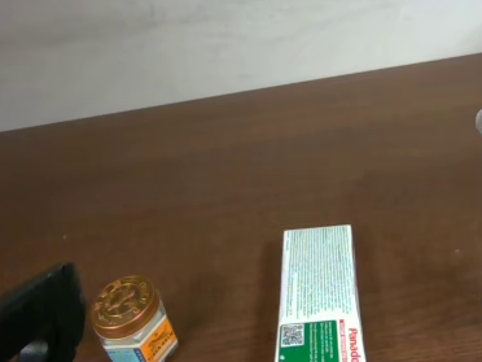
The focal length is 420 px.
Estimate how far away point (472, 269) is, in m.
0.296
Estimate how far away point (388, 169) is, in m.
0.413
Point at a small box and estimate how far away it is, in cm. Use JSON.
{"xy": [319, 318], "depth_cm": 24.7}
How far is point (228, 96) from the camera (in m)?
0.624
